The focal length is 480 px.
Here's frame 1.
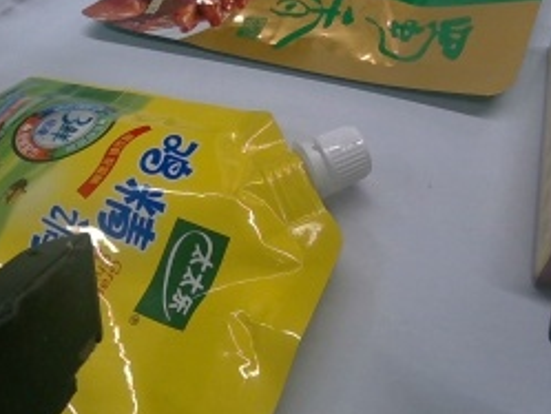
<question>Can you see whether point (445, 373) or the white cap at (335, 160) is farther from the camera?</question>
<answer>The white cap at (335, 160) is the farther one.</answer>
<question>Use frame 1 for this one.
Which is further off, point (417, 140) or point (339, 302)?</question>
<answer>The more distant is point (417, 140).</answer>
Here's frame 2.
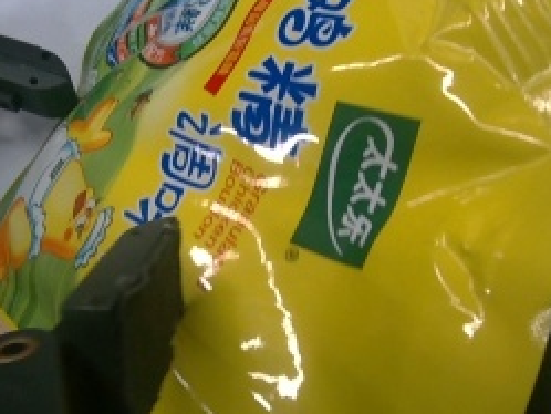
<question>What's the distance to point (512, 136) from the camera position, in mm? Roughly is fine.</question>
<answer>That's 95mm.</answer>
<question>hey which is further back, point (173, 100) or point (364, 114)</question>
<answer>The farther one is point (173, 100).</answer>
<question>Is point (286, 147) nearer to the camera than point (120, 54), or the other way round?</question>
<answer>Point (286, 147), it seems.</answer>
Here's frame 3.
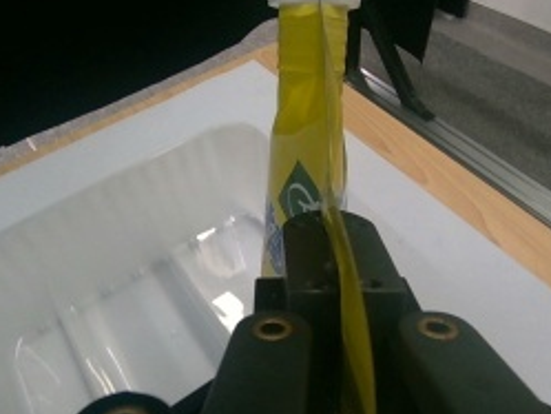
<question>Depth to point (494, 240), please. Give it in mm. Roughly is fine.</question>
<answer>Roughly 393mm.</answer>
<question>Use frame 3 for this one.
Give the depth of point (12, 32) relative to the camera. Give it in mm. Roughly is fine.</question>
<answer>About 1111mm.</answer>
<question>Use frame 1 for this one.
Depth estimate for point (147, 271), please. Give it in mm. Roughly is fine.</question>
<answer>Point (147, 271) sits about 153mm away.</answer>
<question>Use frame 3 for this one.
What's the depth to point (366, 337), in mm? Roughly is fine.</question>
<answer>Around 73mm.</answer>
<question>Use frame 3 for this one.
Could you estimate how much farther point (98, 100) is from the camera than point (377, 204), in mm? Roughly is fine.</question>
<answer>That's about 959mm.</answer>
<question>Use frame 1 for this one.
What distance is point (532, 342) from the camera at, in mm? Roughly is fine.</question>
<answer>The depth is 137mm.</answer>
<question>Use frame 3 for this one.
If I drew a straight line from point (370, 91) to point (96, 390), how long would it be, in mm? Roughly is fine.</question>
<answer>~1386mm</answer>
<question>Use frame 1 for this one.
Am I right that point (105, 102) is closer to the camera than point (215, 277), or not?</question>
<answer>No</answer>
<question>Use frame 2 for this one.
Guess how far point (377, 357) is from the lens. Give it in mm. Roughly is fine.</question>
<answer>96mm, roughly.</answer>
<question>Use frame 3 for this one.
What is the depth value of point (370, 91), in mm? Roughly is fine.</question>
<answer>Approximately 1545mm.</answer>
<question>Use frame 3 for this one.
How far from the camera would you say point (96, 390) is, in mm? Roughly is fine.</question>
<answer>I'd say 320mm.</answer>
